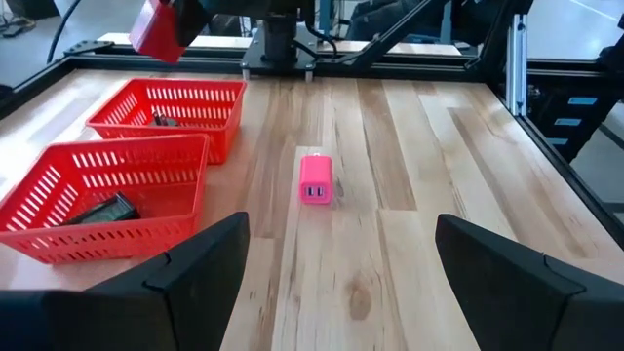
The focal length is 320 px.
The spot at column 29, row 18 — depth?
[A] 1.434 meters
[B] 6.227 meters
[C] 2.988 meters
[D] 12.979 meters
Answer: C
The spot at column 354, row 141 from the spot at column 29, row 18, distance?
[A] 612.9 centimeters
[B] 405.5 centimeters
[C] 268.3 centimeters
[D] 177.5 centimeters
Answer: B
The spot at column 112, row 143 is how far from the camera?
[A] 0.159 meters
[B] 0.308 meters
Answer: B
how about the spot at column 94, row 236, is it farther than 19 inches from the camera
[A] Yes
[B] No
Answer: B
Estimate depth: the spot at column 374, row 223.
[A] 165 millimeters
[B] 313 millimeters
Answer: B
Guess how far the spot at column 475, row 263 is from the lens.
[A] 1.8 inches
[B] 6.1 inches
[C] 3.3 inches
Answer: C
